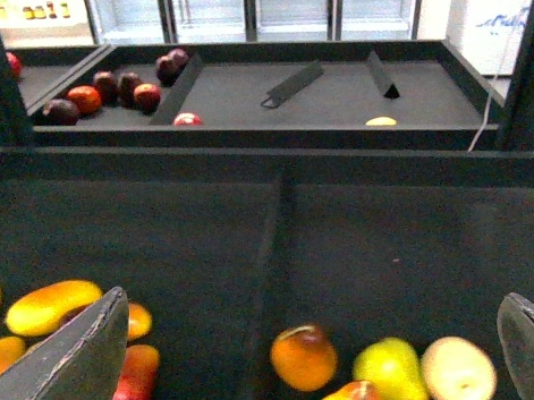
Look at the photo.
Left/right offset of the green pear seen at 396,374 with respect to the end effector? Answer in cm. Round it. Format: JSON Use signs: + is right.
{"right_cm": 12}

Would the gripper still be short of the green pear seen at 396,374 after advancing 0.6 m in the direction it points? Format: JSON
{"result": false}

